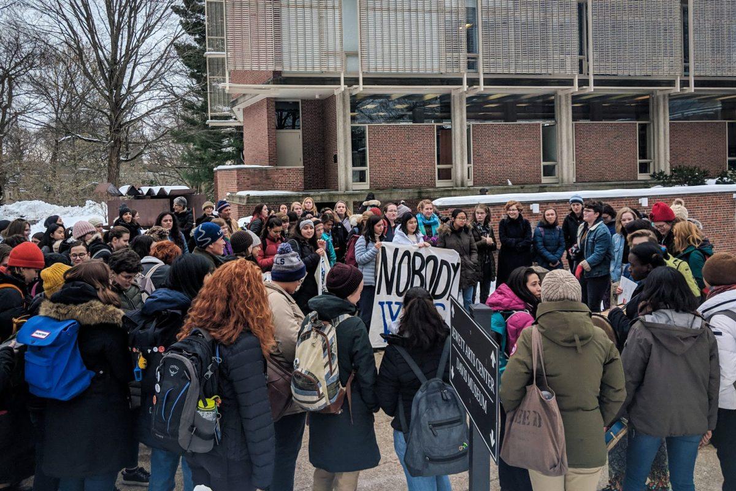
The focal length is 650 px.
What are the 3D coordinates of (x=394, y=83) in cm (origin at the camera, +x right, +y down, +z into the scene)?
(92, -559, 2266)

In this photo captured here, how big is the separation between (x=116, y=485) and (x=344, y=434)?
2.44 meters

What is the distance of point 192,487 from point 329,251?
5393 millimetres

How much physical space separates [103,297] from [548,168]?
78.3 ft

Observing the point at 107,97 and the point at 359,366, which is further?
the point at 107,97

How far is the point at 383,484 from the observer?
5.56 meters

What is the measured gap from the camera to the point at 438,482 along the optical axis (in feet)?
14.8

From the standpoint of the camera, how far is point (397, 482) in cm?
560

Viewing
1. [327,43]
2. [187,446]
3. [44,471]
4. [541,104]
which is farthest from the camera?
[541,104]

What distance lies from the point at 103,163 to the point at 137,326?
1544 inches

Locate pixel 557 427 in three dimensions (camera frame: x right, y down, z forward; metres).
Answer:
(1.09, 1.05, 3.77)

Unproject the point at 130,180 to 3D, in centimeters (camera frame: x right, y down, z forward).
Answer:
(-1857, -512, 5128)

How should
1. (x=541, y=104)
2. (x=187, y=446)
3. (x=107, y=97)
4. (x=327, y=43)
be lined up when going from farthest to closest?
1. (x=107, y=97)
2. (x=541, y=104)
3. (x=327, y=43)
4. (x=187, y=446)

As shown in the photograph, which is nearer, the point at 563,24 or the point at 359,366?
the point at 359,366

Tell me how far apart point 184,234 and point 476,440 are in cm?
893

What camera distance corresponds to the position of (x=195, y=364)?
3.72 m

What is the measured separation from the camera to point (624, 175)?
26.6 meters

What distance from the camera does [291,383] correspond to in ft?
14.2

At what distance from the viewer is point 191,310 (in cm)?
410

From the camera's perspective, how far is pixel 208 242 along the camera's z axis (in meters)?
6.59

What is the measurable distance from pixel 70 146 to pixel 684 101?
3180 centimetres

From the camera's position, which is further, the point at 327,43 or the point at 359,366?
the point at 327,43

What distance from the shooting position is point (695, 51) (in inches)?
980
